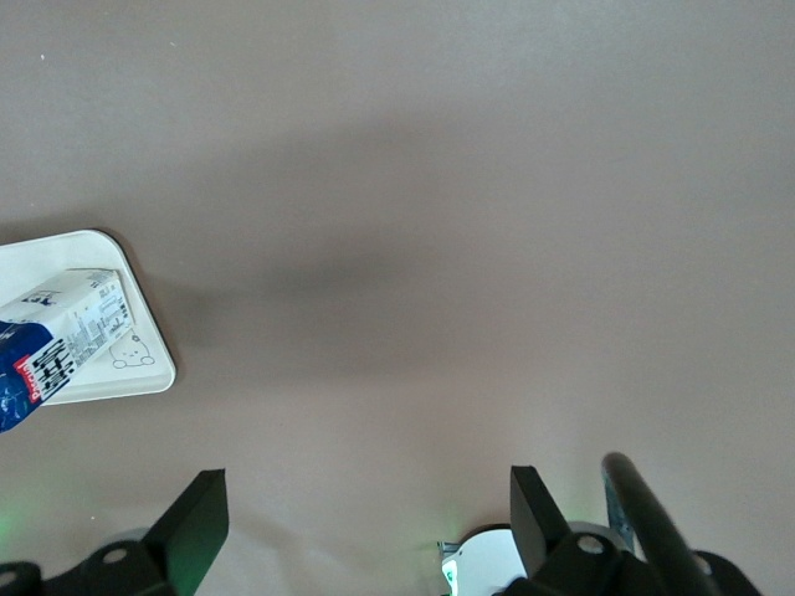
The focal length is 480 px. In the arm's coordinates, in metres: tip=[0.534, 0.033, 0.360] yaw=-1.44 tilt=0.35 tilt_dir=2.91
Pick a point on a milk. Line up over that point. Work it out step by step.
Milk: pixel (50, 343)
Spot straight below the gripper: (431, 208)
Gap right in the picture ≈ -0.358 m
Gap up in the picture ≈ -0.107 m
Picture right, in the arm's axes = (cos(yaw), sin(yaw)) = (cos(-1.44), sin(-1.44)) = (0.130, -0.991)
Picture up, in the arm's axes = (-sin(yaw), cos(yaw)) = (0.991, 0.130)
Move = gap right * picture right + gap up * picture up = -0.358 * (0.130, -0.991) + (-0.107) * (0.991, 0.130) = (-0.153, 0.341) m
New position = tip + move = (0.534, 0.033) + (-0.153, 0.341) = (0.381, 0.374) m
Length of the move = sqrt((-0.153)^2 + 0.341^2) = 0.374 m
Already lined up (within 0.02 m)? 0.374 >= 0.02, so no
